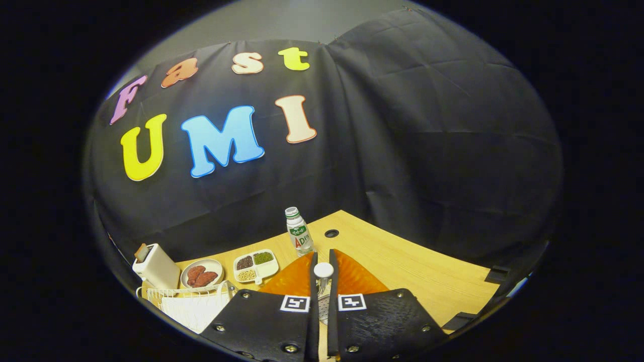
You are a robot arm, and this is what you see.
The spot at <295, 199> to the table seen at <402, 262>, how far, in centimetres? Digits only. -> 60.0
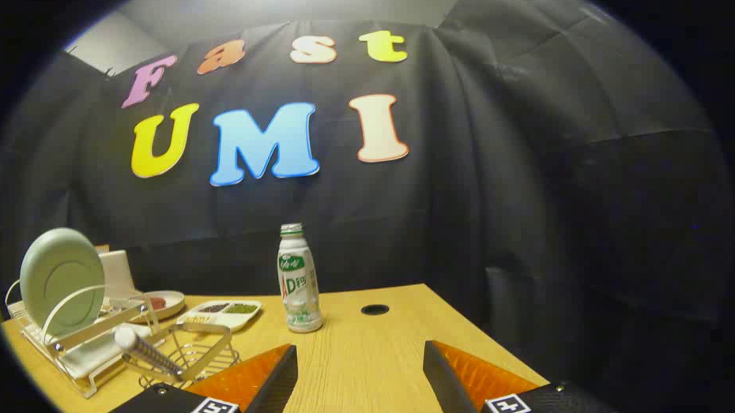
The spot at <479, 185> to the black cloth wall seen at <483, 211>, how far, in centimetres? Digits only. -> 9.9
